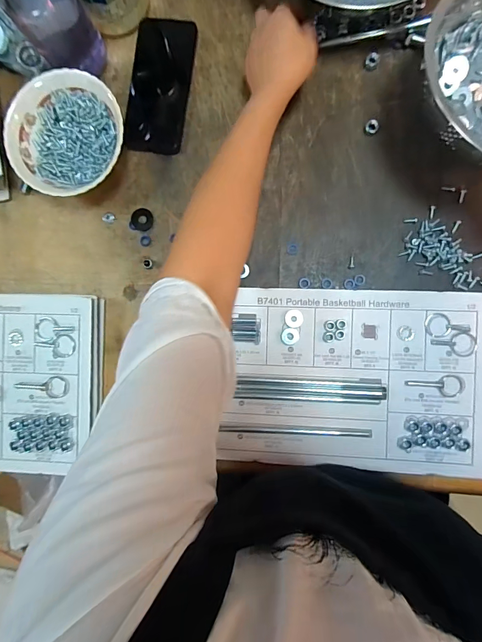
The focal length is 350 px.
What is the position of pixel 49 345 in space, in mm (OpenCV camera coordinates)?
(-244, 31, 443)

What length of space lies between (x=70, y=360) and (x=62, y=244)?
16.2 centimetres

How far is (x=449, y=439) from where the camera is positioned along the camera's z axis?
16.73 inches

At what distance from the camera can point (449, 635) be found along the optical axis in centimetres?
20.6

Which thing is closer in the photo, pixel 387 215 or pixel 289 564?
pixel 289 564

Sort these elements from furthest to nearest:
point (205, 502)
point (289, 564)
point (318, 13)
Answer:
1. point (318, 13)
2. point (205, 502)
3. point (289, 564)

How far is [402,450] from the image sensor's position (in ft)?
1.427

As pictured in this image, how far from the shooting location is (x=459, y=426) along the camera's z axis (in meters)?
0.427

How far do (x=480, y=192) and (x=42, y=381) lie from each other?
599mm

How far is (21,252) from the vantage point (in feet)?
1.590

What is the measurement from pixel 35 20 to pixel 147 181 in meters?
0.206

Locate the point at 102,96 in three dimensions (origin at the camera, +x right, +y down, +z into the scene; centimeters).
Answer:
(-16.9, -27.5, 42.5)

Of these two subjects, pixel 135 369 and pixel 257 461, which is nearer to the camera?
pixel 135 369

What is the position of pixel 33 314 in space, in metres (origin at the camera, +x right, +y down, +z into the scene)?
(-0.267, -0.008, 0.447)

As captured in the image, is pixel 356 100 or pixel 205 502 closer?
pixel 205 502

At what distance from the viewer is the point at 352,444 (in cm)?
44.3

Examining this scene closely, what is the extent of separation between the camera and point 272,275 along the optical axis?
45.0 cm

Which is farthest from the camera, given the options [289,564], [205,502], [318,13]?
[318,13]

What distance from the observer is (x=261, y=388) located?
0.452 m

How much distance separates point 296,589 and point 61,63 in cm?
60.0

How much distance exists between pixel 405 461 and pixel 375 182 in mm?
354

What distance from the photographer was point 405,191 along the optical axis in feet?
1.444

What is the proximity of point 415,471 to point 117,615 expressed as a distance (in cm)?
39.4
